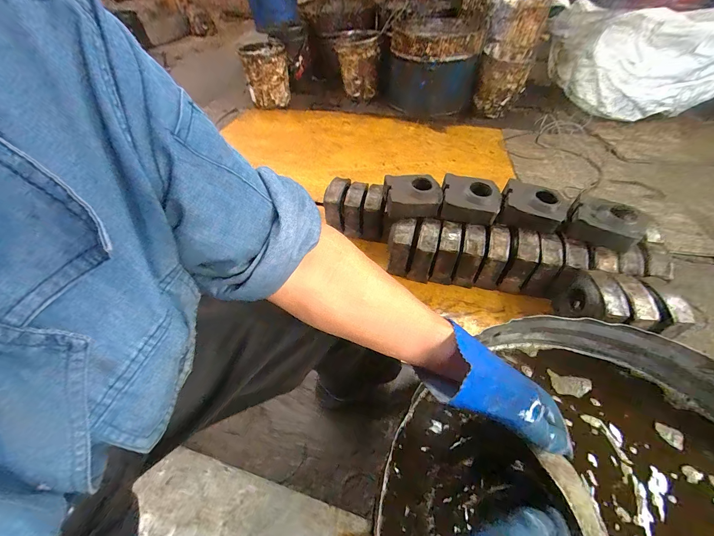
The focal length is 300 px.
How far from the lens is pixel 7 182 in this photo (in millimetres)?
144

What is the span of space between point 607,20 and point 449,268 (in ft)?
6.437

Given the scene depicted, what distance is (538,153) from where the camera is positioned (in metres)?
1.677

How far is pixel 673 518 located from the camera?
39.3cm

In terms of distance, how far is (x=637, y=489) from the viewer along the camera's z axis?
41.4 centimetres

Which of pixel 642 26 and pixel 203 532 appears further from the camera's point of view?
pixel 642 26

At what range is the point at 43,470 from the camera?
6.81 inches

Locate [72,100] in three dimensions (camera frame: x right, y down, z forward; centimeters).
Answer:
(-15.8, -9.3, 16.9)

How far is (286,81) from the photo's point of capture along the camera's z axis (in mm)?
2175

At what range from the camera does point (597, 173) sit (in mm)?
1563

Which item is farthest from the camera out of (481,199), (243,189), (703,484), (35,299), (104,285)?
(481,199)

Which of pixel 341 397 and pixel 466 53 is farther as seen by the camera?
pixel 466 53

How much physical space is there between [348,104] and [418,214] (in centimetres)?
165.8

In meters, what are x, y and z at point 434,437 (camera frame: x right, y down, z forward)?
(0.117, 0.255, 0.458)

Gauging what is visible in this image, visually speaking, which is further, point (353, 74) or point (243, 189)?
point (353, 74)

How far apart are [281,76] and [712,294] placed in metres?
2.506

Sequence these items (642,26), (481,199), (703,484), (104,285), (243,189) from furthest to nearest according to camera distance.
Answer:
(642,26) → (481,199) → (703,484) → (243,189) → (104,285)

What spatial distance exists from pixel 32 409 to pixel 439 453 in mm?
450

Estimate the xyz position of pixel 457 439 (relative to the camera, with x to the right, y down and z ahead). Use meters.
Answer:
(0.149, 0.254, 0.450)

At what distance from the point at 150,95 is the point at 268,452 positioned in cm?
74.4

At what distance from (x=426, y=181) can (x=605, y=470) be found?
85.9cm

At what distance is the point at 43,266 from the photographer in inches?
6.34

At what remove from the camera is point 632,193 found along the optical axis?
148.8 centimetres
